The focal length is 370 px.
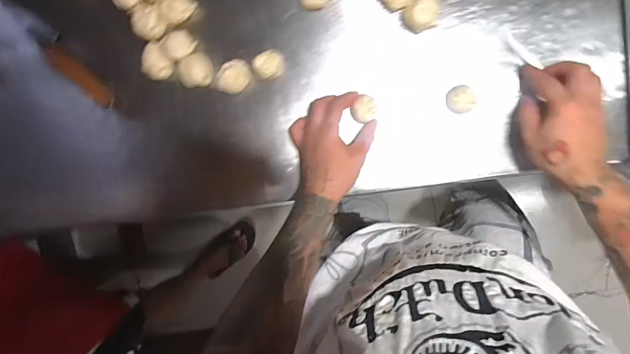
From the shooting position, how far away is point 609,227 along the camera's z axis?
14.86 inches

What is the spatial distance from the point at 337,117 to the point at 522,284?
281mm

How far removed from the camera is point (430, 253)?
401mm

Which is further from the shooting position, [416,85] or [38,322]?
[38,322]

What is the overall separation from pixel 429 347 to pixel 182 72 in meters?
0.453

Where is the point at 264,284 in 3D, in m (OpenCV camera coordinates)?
(-0.054, 0.115, 0.397)

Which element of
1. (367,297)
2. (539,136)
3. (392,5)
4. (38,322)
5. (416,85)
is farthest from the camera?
(38,322)

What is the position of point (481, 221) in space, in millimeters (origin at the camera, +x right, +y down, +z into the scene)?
(280, 75, 616)

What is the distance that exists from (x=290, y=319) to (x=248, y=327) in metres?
0.050

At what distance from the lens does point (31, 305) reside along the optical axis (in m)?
1.014

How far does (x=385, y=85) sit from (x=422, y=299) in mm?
324

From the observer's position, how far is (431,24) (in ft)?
1.586

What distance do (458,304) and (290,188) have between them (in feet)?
0.964

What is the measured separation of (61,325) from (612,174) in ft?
4.416

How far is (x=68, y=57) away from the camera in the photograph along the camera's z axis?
1.838 ft

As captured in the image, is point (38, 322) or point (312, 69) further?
point (38, 322)

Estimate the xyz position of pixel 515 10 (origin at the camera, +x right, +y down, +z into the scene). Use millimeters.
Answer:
(267, -222, 488)

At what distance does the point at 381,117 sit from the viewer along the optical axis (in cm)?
55.3

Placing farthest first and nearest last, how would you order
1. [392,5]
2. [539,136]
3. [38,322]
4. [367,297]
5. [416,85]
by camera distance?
1. [38,322]
2. [416,85]
3. [392,5]
4. [539,136]
5. [367,297]

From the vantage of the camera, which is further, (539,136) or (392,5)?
(392,5)

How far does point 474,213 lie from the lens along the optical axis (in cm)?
66.4

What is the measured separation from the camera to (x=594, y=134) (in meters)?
0.410

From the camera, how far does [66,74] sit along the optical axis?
0.535 metres
